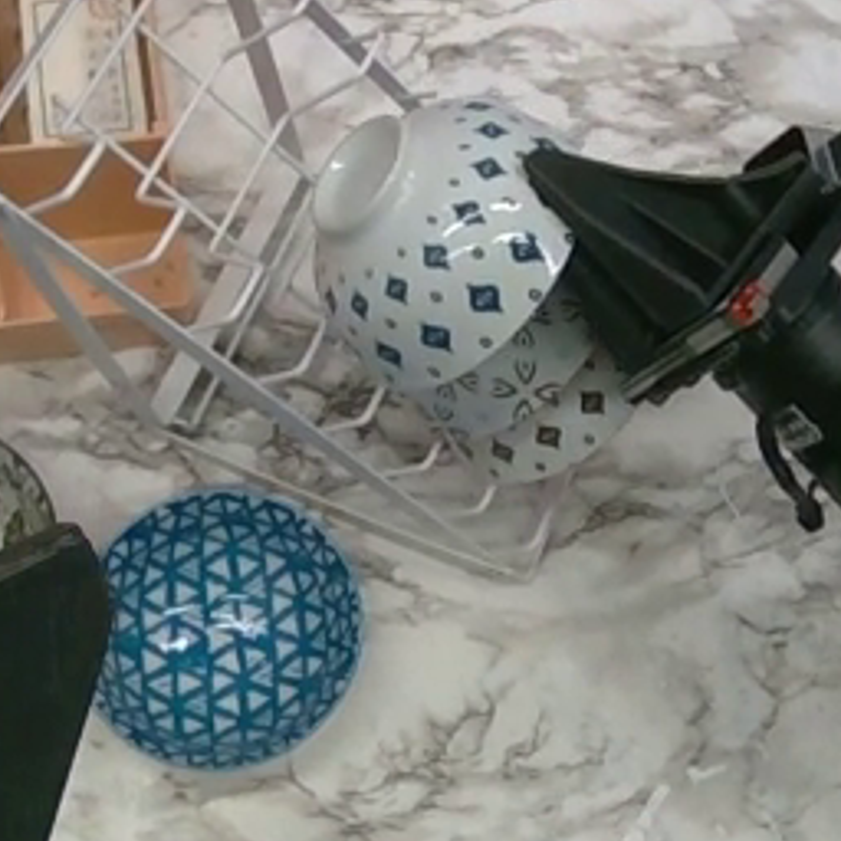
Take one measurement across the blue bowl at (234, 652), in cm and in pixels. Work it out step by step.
True size ~ 11.7 cm
Opposite edges: (222, 771), (242, 489)
Apparent size = sqrt((242 - 222)**2 + (771 - 489)**2) = 283 px
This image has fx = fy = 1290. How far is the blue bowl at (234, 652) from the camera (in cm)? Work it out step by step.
Distance = focal length * true size / apparent size = 1290 * 11.7 / 283 = 53.3 cm
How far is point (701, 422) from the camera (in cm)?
66.8
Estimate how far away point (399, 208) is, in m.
0.45
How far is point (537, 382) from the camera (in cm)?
50.6
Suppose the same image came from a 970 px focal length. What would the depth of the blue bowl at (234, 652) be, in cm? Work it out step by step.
Distance = focal length * true size / apparent size = 970 * 11.7 / 283 = 40.1 cm
